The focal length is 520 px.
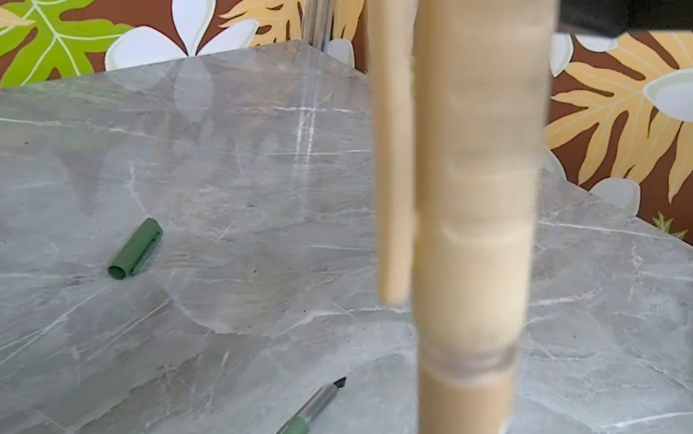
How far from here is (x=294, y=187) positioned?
535 mm

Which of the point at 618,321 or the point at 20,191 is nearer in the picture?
the point at 618,321

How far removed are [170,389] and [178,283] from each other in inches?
3.48

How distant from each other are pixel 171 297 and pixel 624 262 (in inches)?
17.12

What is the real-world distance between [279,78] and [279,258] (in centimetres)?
35.6

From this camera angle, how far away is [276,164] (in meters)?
0.564

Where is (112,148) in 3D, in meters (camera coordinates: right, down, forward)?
(-0.210, -0.061, 0.543)

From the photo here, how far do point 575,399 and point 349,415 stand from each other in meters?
0.171

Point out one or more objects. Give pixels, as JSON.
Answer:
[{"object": "tan cap", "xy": [479, 108]}]

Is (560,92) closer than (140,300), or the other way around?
(140,300)

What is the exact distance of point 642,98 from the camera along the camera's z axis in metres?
0.597

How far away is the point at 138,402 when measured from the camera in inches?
13.28

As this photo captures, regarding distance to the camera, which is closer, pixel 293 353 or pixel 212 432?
pixel 212 432

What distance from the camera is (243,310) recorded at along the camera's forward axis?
401 mm

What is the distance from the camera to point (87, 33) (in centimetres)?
63.7

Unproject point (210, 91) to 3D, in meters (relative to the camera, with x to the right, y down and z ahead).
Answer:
(-0.155, -0.142, 0.673)

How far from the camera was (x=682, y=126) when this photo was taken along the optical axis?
576 mm

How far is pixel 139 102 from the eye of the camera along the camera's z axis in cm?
62.0
